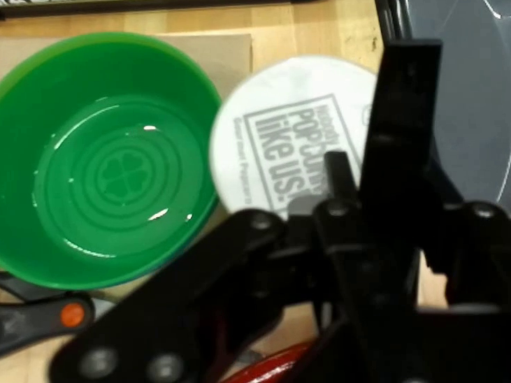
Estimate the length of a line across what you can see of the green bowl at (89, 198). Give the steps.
Actual size ~ 12.0 cm
Opposite edges: (84, 288), (92, 34)
Size in the image = sqrt((92 - 84)**2 + (288 - 34)**2) = 254 px
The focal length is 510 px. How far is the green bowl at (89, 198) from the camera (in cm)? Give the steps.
Distance from the camera = focal length * actual size / size in the image = 510 * 12.0 / 254 = 24.1 cm
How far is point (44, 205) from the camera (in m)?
0.26
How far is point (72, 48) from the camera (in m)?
0.25
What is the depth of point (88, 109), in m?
0.28
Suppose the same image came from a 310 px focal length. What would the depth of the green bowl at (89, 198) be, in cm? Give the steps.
Distance from the camera = focal length * actual size / size in the image = 310 * 12.0 / 254 = 14.6 cm
